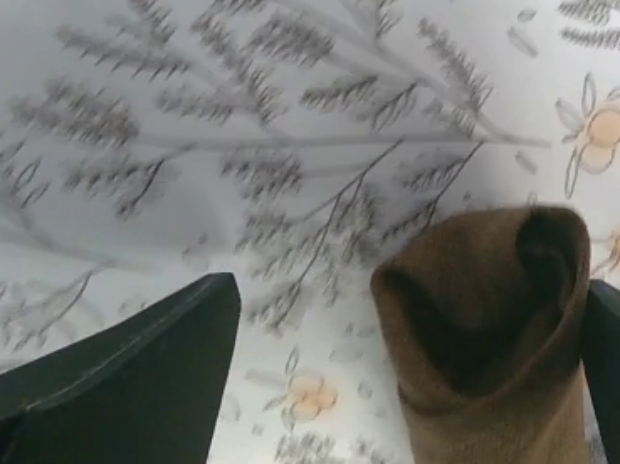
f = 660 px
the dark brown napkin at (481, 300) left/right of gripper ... right
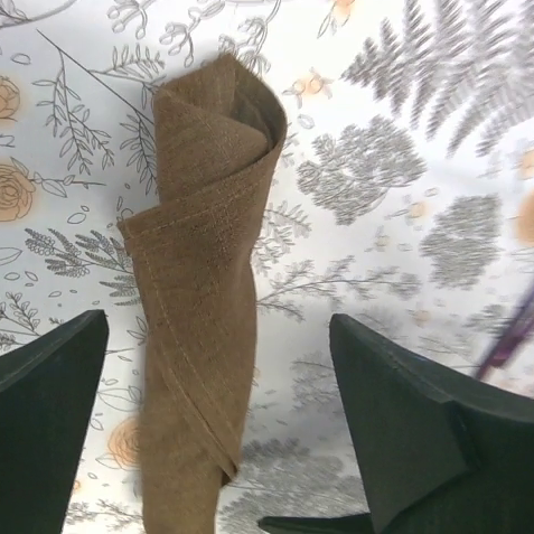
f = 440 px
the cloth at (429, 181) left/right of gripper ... right
